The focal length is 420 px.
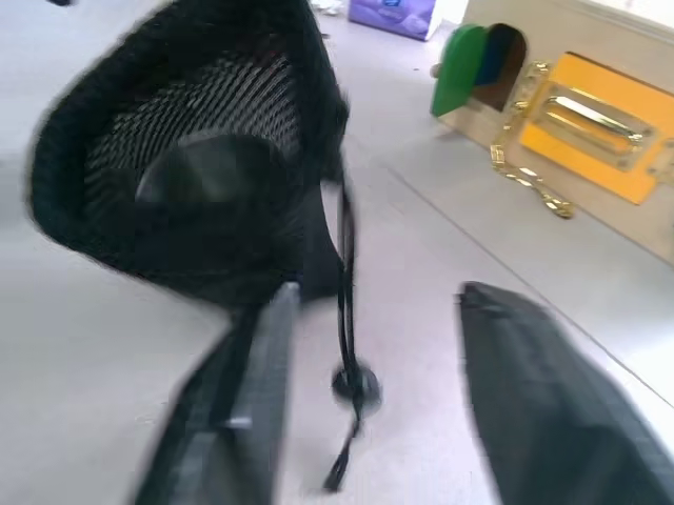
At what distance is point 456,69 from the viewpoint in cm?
32.5

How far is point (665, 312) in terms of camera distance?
0.850 ft

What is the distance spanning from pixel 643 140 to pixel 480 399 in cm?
27.9

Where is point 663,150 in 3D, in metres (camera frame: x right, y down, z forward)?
(0.215, -0.067, 0.265)

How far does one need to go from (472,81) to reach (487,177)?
0.270 feet

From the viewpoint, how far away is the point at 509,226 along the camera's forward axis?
0.299 m

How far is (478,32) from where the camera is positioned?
0.316 m

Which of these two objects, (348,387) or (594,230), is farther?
(594,230)

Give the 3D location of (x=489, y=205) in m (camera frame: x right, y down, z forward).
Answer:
(0.119, -0.037, 0.313)

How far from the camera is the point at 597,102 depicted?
0.280 m

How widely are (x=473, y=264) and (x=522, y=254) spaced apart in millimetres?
41

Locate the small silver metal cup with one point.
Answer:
(211,190)

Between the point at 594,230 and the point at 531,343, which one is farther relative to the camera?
the point at 594,230

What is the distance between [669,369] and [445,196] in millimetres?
171

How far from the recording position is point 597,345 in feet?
0.765

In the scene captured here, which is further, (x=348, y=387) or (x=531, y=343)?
(x=348, y=387)

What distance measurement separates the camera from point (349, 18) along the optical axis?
0.558 m

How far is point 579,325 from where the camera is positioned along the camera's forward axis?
0.242 meters
